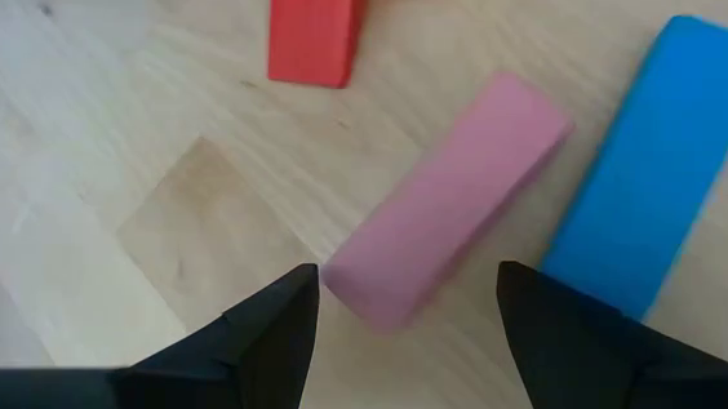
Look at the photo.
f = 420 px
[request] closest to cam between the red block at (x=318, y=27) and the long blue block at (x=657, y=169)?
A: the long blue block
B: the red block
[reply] A
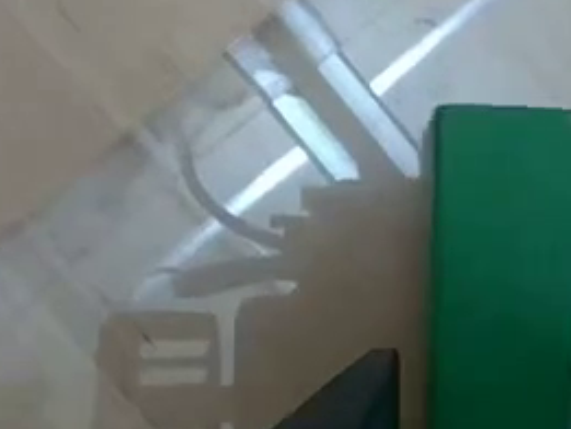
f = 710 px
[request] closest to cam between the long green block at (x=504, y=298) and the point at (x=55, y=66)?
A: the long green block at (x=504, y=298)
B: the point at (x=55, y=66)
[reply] A
